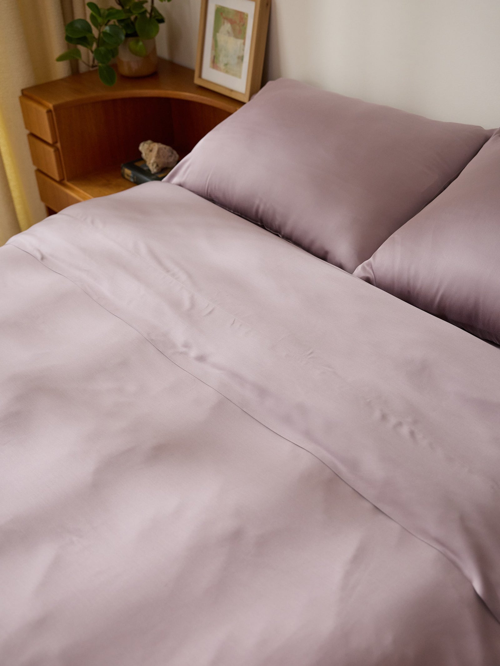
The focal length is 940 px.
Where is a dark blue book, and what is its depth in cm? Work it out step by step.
Pixel: (141, 172)
Endpoints: (121, 169), (165, 175)
Span in the image = sqrt((165 - 121)^2 + (175 - 169)^2) = 44 px
Real span: about 12.1 cm
Distance = focal length * real span / span in the image = 940 * 12.1 / 44 = 258.5 cm
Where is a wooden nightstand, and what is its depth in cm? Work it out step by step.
Pixel: (111, 127)
Endpoints: (31, 155), (237, 101)
Span in the image = sqrt((237 - 31)^2 + (155 - 101)^2) = 213 px
Real span: about 59.1 cm
Distance = focal length * real span / span in the image = 940 * 59.1 / 213 = 260.8 cm
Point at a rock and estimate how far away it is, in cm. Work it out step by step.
Pixel: (158, 156)
Endpoints: (138, 147), (176, 163)
Span in the image = sqrt((176 - 138)^2 + (163 - 147)^2) = 41 px
Real span: about 11.0 cm
Distance = focal length * real span / span in the image = 940 * 11.0 / 41 = 252.2 cm
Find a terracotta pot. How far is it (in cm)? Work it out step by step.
Pixel: (137, 61)
Endpoints: (116, 62), (157, 57)
Span in the image = sqrt((157 - 116)^2 + (62 - 57)^2) = 41 px
Real span: about 11.4 cm
Distance = focal length * real span / span in the image = 940 * 11.4 / 41 = 261.4 cm
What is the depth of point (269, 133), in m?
2.147
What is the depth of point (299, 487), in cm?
159.3
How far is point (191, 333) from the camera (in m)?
1.809
